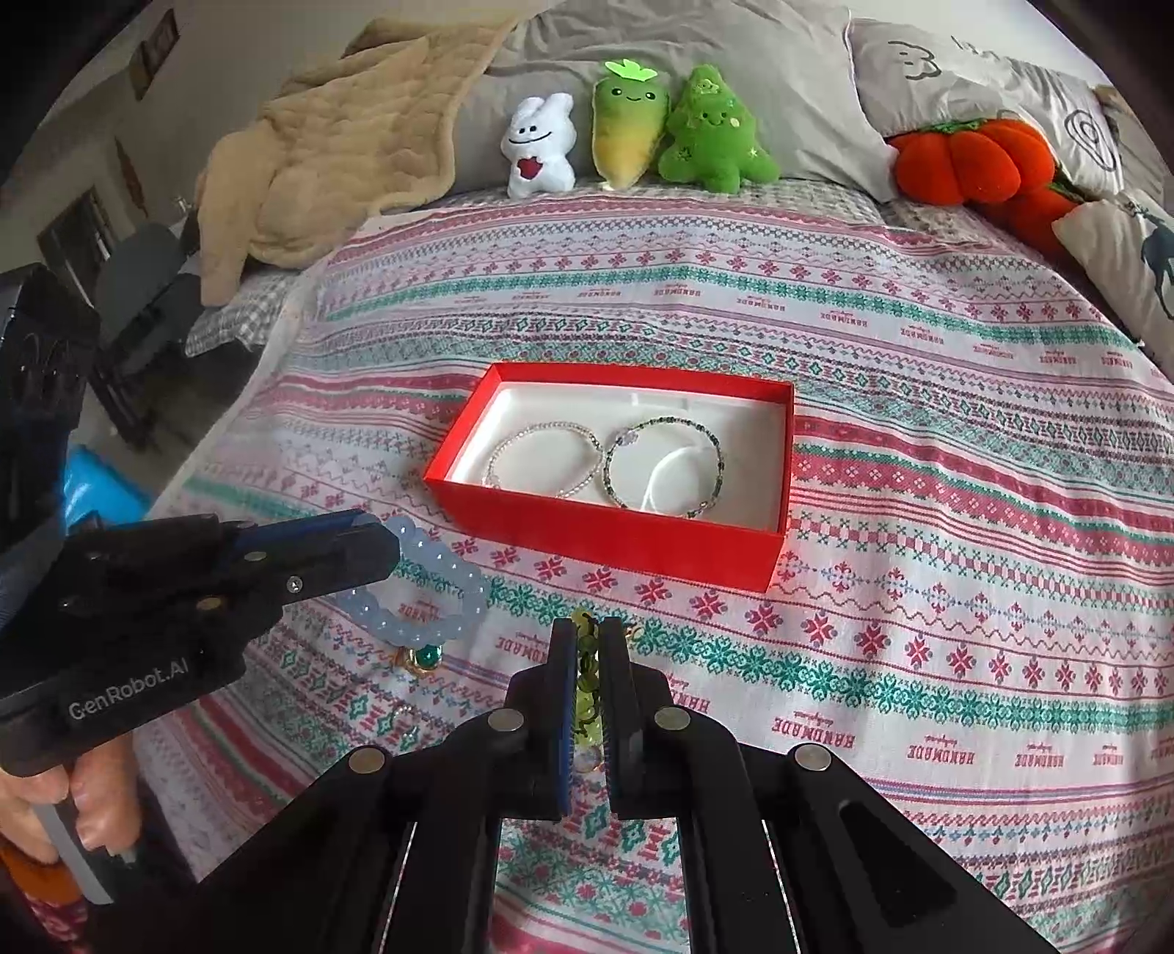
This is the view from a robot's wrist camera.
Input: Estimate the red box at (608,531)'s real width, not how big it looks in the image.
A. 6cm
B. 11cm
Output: B. 11cm
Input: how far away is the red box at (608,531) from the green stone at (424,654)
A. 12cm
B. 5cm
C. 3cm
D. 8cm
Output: A. 12cm
